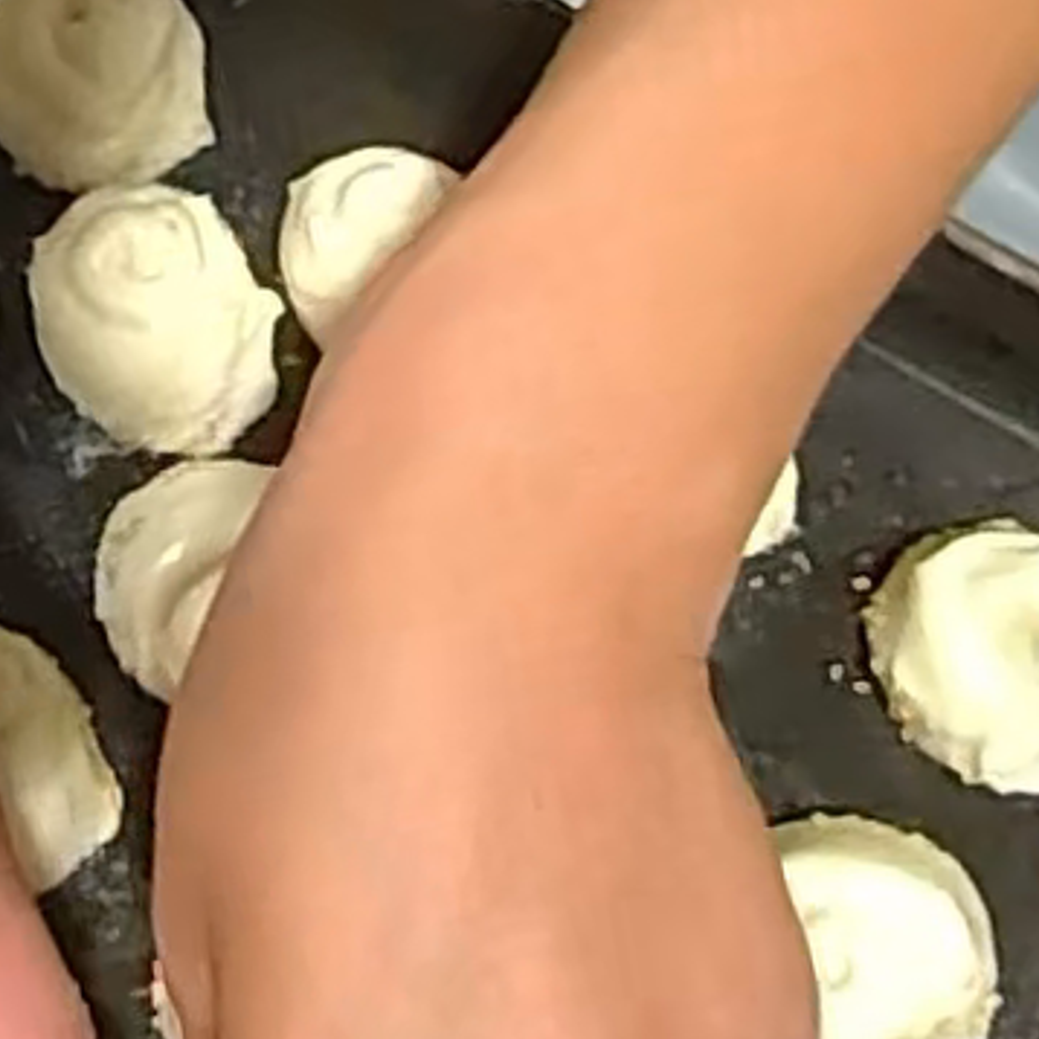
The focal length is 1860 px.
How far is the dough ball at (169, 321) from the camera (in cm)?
34.5
